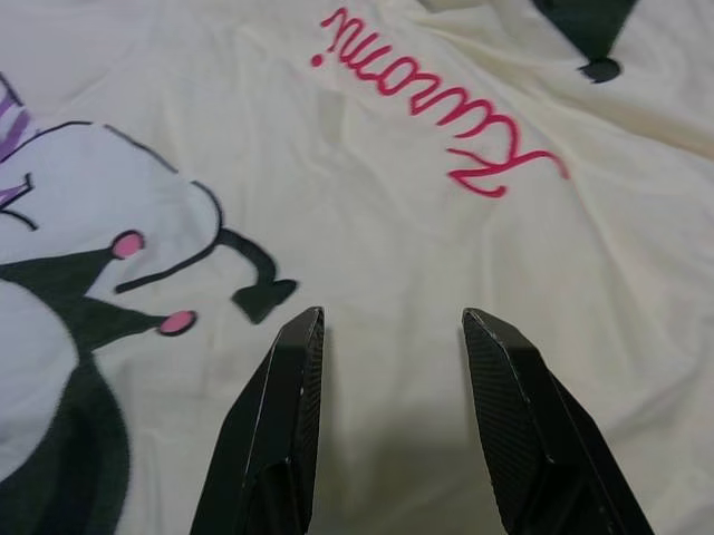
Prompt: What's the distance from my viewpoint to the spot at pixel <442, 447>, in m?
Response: 0.112 metres

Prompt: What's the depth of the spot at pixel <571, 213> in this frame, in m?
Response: 0.148 metres

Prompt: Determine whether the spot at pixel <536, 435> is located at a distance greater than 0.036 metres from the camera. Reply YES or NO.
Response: YES

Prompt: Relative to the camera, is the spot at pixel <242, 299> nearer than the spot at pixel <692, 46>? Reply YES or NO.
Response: YES

